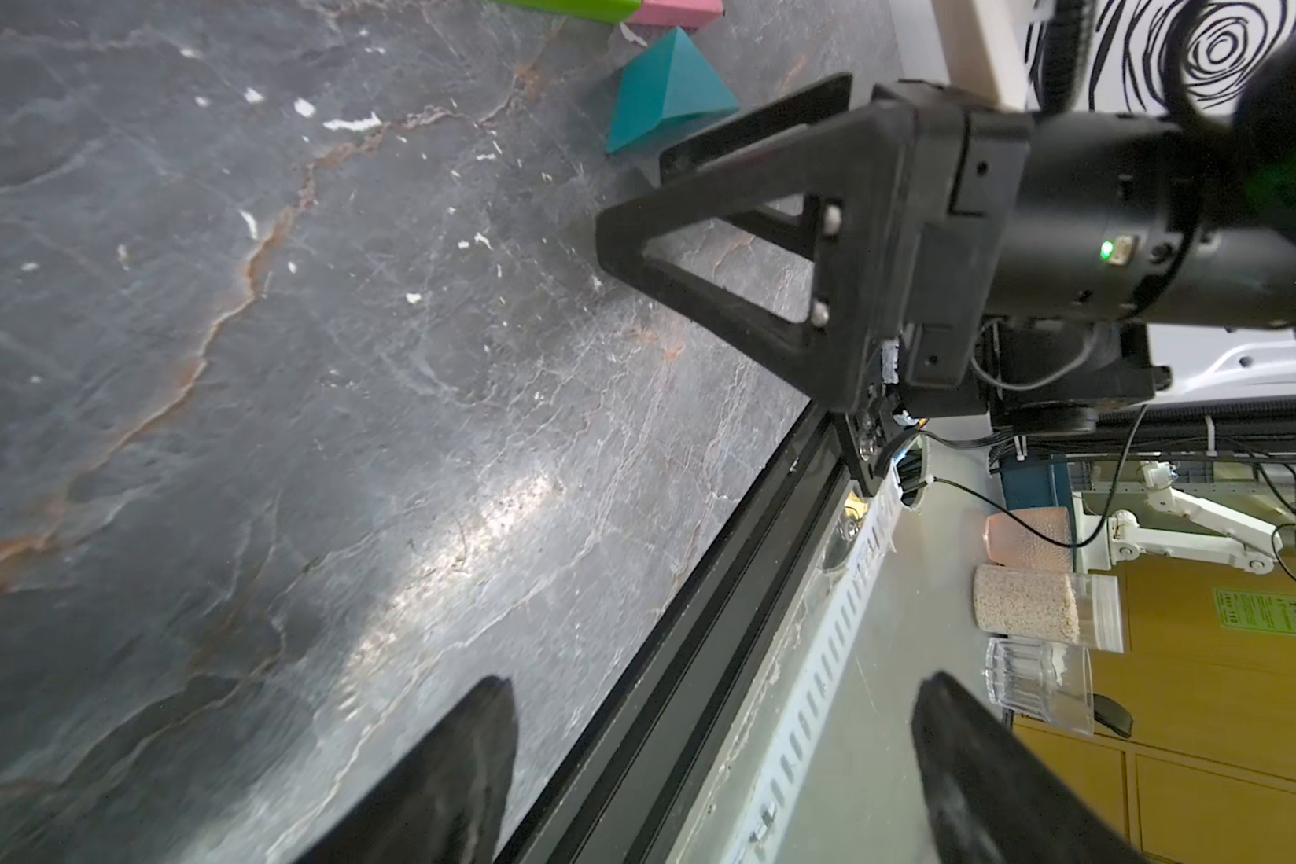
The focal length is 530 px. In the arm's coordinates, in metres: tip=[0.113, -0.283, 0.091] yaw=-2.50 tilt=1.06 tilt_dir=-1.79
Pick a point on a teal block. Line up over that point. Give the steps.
Teal block: pixel (672, 92)
Spot straight below the gripper: (469, 623)
Error right in the picture ≈ 0.049 m
Error up in the picture ≈ 0.163 m
Picture right, in the arm's axes = (cos(yaw), sin(yaw)) = (cos(-2.50), sin(-2.50)) = (-0.801, -0.598)
Picture up, in the arm's axes = (-sin(yaw), cos(yaw)) = (0.598, -0.801)
Move = error right * picture right + error up * picture up = 0.049 * (-0.801, -0.598) + 0.163 * (0.598, -0.801) = (0.058, -0.160) m
New position = tip + move = (0.113, -0.283) + (0.058, -0.160) = (0.171, -0.443) m
Distance to move = sqrt(0.058^2 + (-0.160)^2) = 0.170 m
Lined up already (within 0.02 m)? 0.170 >= 0.02, so no
